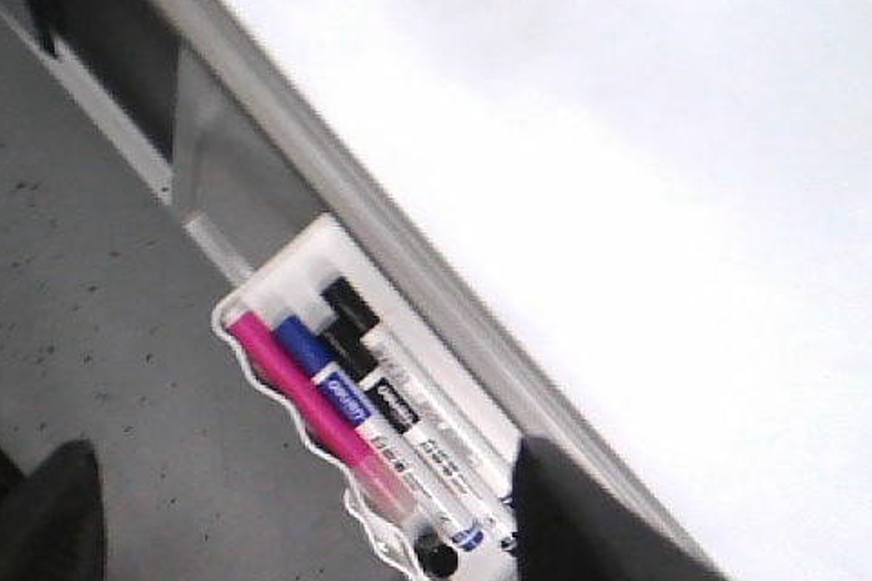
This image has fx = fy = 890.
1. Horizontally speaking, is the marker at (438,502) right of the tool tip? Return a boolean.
True
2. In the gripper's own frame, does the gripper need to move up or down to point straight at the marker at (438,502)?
Down
